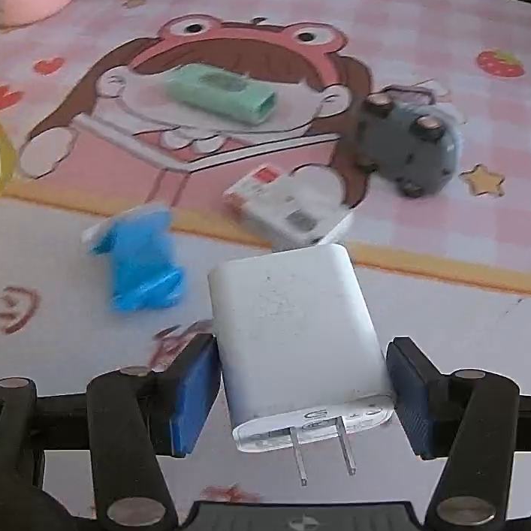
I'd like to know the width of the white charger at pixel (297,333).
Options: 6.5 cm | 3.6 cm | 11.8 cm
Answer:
3.6 cm
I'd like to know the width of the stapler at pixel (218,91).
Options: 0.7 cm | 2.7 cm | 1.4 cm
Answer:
2.7 cm
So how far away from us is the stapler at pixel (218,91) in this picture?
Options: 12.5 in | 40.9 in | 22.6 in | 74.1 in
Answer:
12.5 in
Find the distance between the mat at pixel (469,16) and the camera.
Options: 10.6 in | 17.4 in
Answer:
17.4 in
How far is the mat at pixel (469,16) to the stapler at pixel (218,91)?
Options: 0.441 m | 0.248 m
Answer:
0.248 m
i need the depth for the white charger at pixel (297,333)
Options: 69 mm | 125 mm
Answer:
125 mm
